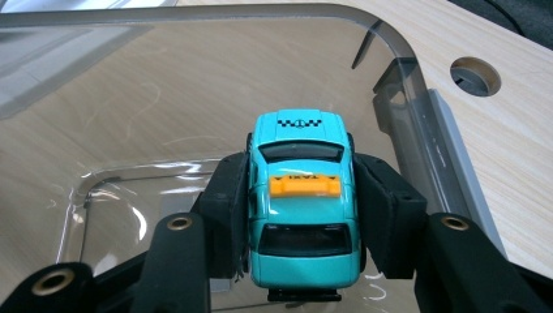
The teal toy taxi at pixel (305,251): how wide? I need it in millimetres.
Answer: Approx. 32 mm.
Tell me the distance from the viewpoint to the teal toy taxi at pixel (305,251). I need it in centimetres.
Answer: Approx. 8.1 cm.
